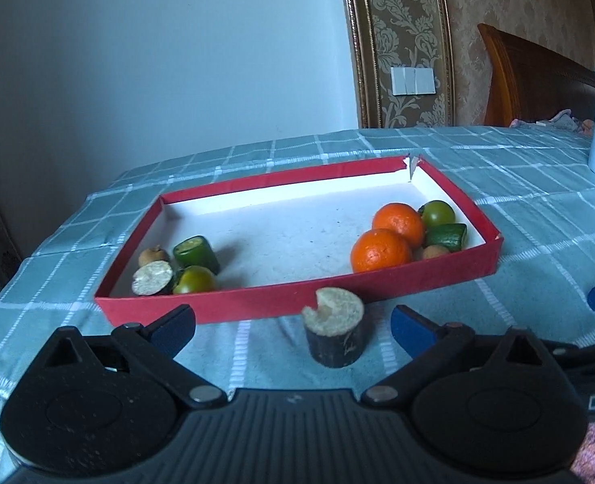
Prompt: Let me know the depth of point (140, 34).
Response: Point (140, 34) sits 23.4 inches from the camera.

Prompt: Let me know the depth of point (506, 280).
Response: Point (506, 280) sits 7.8 inches from the camera.

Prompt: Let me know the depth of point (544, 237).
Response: Point (544, 237) sits 9.0 inches from the camera.

